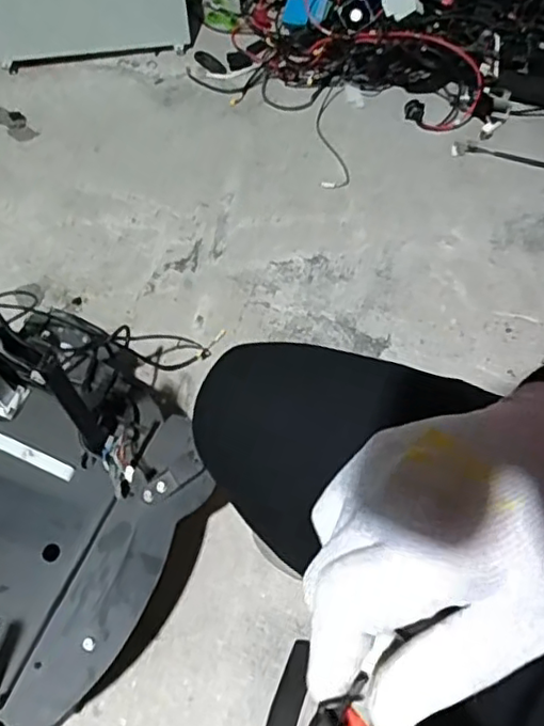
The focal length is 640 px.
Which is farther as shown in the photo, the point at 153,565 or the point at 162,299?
the point at 162,299

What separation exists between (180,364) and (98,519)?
0.322 meters

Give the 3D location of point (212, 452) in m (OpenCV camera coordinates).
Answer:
(-0.045, 0.067, 0.500)

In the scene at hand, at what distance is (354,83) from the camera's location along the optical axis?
1.246 metres

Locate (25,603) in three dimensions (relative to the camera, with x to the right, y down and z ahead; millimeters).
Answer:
(-278, 268, 756)

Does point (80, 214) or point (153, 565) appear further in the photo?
point (80, 214)

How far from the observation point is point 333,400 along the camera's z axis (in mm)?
485

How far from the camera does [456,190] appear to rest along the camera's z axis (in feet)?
3.847

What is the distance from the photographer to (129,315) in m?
1.098

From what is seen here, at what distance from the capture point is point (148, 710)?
0.852 meters

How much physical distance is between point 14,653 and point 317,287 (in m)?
0.684

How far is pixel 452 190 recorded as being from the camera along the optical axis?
1172 mm

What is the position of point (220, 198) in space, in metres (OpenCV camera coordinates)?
(-0.096, -0.308, 1.178)

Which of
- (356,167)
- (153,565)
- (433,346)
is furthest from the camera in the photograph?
(356,167)

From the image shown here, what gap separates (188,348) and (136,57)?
67.8 centimetres

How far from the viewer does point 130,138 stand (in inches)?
48.29

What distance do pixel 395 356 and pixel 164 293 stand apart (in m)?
0.406

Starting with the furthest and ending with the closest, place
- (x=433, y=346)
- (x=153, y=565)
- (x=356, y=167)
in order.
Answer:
(x=356, y=167)
(x=433, y=346)
(x=153, y=565)

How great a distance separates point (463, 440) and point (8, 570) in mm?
675

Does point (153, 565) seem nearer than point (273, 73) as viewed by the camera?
Yes

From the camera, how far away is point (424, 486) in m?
0.227

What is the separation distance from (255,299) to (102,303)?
0.262 metres

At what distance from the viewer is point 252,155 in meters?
1.189
